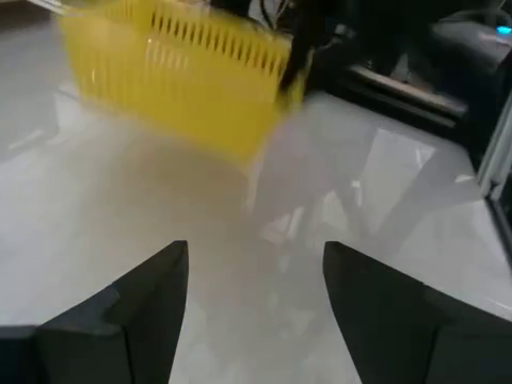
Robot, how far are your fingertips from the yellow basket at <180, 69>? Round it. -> 0.15 meters.
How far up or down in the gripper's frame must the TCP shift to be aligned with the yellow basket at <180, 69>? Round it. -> Up by 0.06 meters.
